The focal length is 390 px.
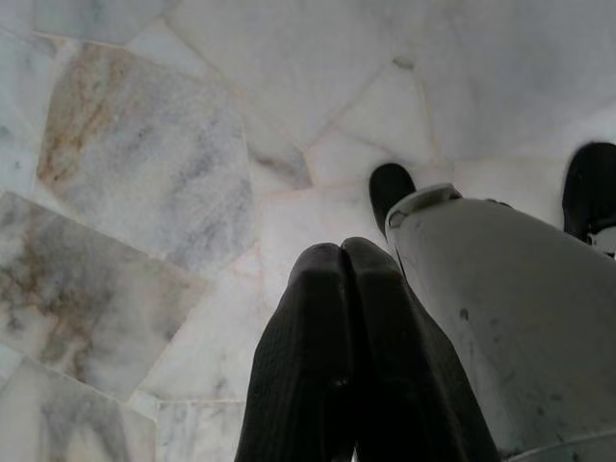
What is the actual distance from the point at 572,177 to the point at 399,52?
325mm

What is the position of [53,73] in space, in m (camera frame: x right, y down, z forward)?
(-0.461, -0.277, 0.695)

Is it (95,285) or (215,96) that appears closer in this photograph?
(215,96)

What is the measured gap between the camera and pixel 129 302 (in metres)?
0.751

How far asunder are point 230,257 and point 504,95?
1.699ft

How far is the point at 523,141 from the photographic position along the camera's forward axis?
1.930 ft

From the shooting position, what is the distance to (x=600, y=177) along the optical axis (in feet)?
1.844

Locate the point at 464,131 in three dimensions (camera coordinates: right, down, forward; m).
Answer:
(0.240, -0.149, 0.599)

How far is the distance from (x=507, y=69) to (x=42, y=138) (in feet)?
2.663

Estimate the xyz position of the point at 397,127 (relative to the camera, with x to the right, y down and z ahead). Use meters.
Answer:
(0.138, -0.158, 0.613)

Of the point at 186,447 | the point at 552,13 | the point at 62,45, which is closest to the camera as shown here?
the point at 552,13

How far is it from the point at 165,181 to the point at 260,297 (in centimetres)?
26.9

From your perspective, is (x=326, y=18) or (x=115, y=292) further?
(x=115, y=292)

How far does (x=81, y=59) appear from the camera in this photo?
0.681 metres

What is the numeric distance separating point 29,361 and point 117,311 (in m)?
0.258

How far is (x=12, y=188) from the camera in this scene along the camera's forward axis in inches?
29.65

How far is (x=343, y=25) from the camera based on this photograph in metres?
0.600

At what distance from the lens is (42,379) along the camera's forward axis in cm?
82.4

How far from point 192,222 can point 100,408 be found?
465mm

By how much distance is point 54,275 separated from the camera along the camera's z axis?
77.1 centimetres

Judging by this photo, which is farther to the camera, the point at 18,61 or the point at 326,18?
the point at 18,61

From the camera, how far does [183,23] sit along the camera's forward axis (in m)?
0.637

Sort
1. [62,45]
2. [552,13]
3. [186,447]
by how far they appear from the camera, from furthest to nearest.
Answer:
[186,447]
[62,45]
[552,13]
